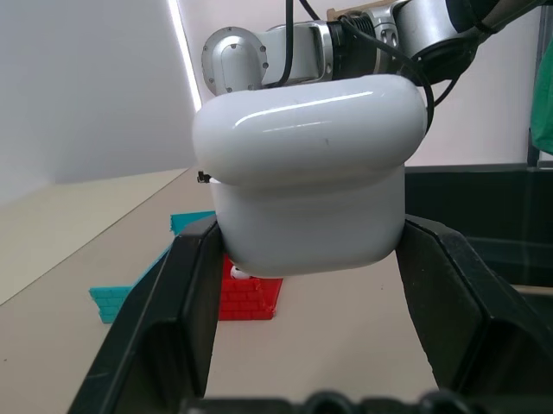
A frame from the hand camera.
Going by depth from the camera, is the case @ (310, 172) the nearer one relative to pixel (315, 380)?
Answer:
yes
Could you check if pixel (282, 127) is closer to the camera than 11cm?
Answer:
yes
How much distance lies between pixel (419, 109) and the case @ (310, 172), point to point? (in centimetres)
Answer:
about 2.6cm
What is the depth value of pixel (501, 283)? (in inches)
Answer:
about 2.5in
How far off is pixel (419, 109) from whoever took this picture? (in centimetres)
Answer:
about 7.0cm
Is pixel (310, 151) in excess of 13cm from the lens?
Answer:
no
